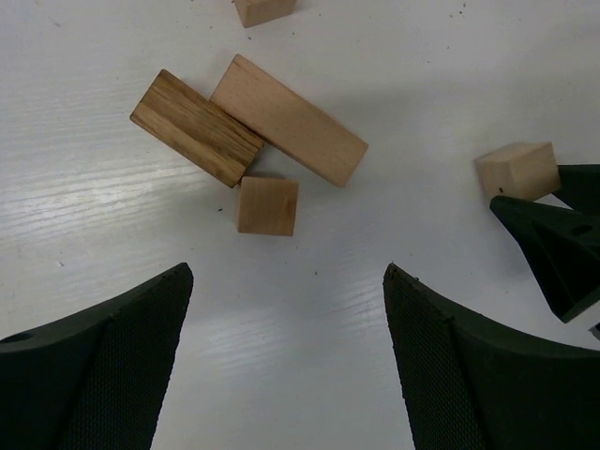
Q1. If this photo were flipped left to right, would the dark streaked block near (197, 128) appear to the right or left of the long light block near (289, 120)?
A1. right

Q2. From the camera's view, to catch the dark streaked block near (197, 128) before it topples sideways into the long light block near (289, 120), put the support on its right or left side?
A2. right

